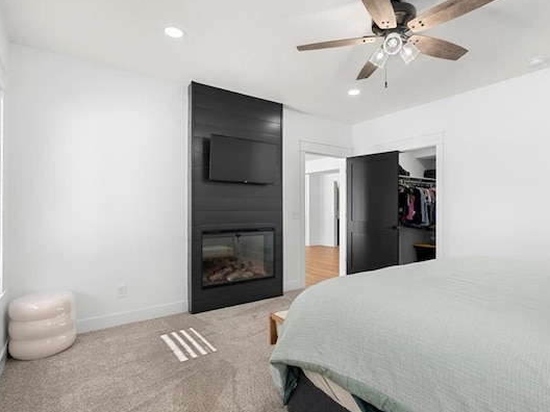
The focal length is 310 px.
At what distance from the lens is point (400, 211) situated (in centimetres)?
479

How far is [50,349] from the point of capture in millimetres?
2500

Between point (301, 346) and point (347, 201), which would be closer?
point (301, 346)

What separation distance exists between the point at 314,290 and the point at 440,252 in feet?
9.18

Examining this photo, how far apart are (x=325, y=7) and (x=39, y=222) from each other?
9.59 ft

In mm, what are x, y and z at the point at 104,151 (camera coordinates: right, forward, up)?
(-1655, 3060, 536)

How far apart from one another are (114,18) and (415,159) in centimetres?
533

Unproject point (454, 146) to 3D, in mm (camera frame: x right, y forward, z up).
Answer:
(2196, 3625, 731)

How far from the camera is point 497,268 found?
2.00 meters

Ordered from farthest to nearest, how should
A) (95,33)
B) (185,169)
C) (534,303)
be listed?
(185,169)
(95,33)
(534,303)

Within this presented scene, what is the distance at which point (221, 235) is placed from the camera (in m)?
3.64

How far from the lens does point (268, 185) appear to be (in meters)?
4.04

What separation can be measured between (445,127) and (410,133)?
1.56 feet

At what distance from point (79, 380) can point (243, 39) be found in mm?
2771

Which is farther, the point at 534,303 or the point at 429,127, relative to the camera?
the point at 429,127

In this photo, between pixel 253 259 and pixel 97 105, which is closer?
pixel 97 105

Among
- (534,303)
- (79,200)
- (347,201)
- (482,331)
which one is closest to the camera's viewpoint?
(482,331)

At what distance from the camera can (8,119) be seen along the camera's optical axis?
2.65m

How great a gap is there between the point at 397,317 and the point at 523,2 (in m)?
2.25

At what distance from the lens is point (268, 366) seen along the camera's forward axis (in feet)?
7.39

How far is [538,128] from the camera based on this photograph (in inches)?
115

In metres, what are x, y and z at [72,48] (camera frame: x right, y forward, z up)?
(-1.76, 2.73, 1.38)

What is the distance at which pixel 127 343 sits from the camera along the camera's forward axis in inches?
107
